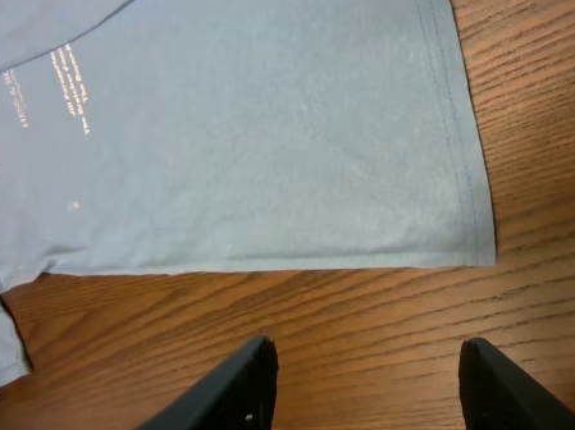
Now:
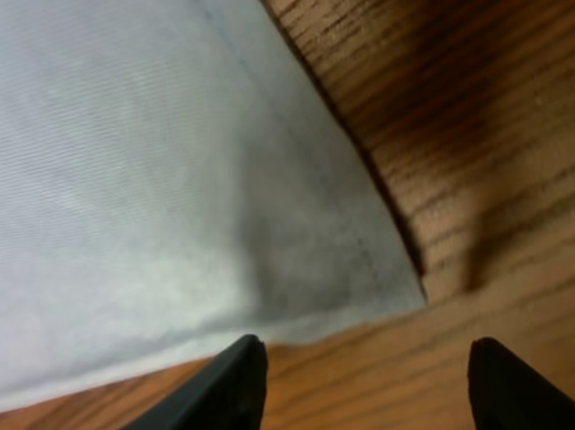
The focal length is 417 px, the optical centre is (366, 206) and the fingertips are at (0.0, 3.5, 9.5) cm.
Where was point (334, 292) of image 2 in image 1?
[455, 243]
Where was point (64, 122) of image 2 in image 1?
[375, 136]
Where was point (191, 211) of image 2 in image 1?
[405, 188]
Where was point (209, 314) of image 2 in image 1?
[384, 242]
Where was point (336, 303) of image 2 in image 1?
[453, 249]
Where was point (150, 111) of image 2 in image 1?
[412, 143]
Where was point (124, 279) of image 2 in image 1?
[354, 212]
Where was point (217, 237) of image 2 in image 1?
[410, 203]
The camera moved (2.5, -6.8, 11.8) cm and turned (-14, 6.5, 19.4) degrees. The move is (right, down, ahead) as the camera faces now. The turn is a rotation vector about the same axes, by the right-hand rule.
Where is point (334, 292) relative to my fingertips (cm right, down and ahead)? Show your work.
In image 1: (455, 243)
Lens distortion: small
Corrected for the turn = (455, 243) rotated by (14, -6.5, -19.4) degrees = (398, 119)
Disparity in y = 119 - 292 = -173 px
Pixels from centre = 119 - 206 = -87 px
Depth = (focal length * move down - pixels from centre * move ahead) / disparity = (417 * (-6.8) - (-87) * 11.8) / (-173) = (-2835.6 - (-1026.6)) / (-173) = -1809 / (-173) = 10.5 cm
Right of the camera = (x - centre x) * depth / focal length = (334 - 366) * 10.5 / 417 = -0.8 cm
Down from the camera = (y - centre y) * depth / focal length = (292 - 206) * 10.5 / 417 = 2.2 cm
From the fingertips = (right, down, depth) - fingertips = (-0.8, 2.2, 10.5) - (0.0, 3.5, 9.5) = (-0.8, -1.3, 1.0) cm
If I closed now, would that point be between the fingertips? maybe
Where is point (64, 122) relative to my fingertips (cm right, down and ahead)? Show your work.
In image 1: (375, 136)
Lens distortion: small
Corrected for the turn = (375, 136) rotated by (14, -6.5, -19.4) degrees = (283, 35)
Disparity in x = 283 - 64 = 219 px
Pixels from centre = 283 - 366 = -83 px
Depth = (focal length * move right - pixels from centre * move ahead) / disparity = (417 * 2.5 - (-83) * 11.8) / 219 = (1042.5 - (-979.4)) / 219 = 2021.9 / 219 = 9.2 cm
Right of the camera = (x - centre x) * depth / focal length = (64 - 366) * 9.2 / 417 = -6.7 cm
Down from the camera = (y - centre y) * depth / focal length = (122 - 206) * 9.2 / 417 = -1.9 cm
From the fingertips = (right, down, depth) - fingertips = (-6.7, -1.9, 9.2) - (0.0, 3.5, 9.5) = (-6.7, -5.4, -0.3) cm
If I closed now, would that point be between the fingertips? no
